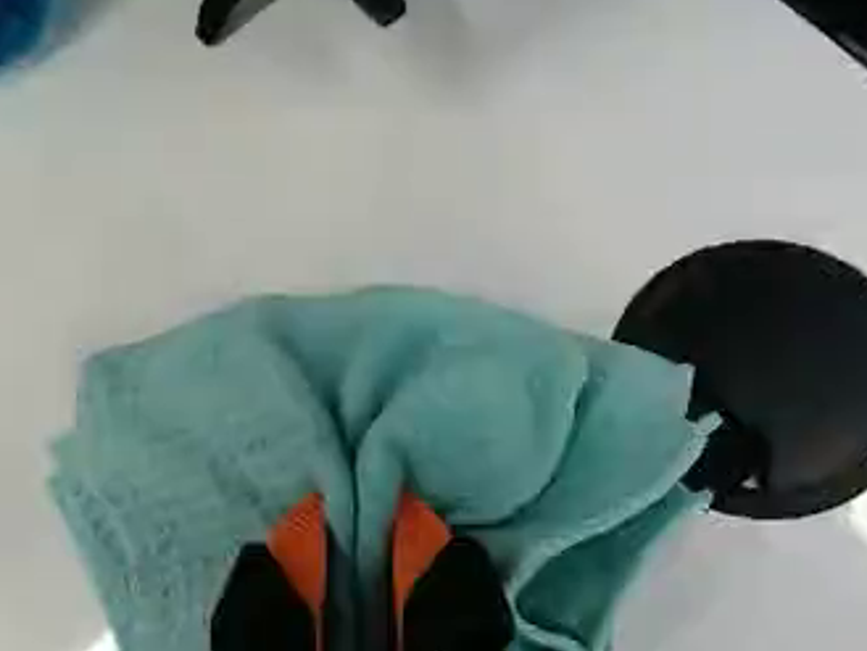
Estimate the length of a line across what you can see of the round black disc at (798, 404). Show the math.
Physical size ~ 8.7 cm
Edge pixels: (716, 245), (847, 498)
Apparent size = sqrt((847 - 716)**2 + (498 - 245)**2) = 285 px
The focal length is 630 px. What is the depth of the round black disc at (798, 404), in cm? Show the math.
Distance from the camera = focal length * physical size / apparent size = 630 * 8.7 / 285 = 19.2 cm
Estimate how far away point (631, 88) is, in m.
0.22
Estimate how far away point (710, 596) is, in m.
0.19
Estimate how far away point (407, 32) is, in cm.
24.0
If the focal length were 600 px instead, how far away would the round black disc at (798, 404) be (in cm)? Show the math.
Distance from the camera = focal length * physical size / apparent size = 600 * 8.7 / 285 = 18.3 cm
